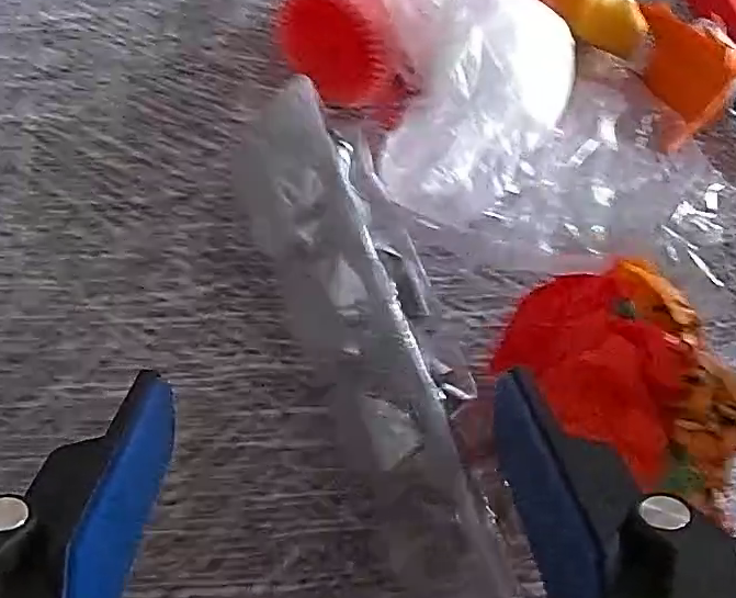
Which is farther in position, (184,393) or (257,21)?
(257,21)

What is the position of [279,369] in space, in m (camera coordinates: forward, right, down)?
(0.150, -0.020, 0.016)

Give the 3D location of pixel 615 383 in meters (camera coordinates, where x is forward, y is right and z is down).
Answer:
(0.118, 0.045, 0.016)

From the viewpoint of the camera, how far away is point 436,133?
0.135m

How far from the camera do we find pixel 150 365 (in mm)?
144

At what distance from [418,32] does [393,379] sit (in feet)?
0.252

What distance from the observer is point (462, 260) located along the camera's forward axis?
171 mm

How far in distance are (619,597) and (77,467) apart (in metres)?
0.068

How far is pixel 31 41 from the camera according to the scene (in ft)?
0.581

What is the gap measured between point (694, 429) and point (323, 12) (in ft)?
0.439

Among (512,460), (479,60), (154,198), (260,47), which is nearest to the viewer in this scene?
(512,460)

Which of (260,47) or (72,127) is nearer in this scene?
(72,127)

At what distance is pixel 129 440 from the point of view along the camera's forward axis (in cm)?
9.0

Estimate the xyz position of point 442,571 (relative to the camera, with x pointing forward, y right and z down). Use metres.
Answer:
(0.137, 0.016, 0.059)

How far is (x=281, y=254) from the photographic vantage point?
0.160 meters

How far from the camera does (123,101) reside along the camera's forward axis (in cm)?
17.4

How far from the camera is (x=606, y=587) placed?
68 mm

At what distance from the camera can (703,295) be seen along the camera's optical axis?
0.182 metres

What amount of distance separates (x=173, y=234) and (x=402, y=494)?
0.081m

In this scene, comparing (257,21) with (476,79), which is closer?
(476,79)

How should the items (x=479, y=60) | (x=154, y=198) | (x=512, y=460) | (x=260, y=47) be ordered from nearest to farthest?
(x=512, y=460) → (x=479, y=60) → (x=154, y=198) → (x=260, y=47)

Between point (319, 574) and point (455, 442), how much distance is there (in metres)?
0.042

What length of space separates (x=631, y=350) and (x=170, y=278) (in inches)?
4.03
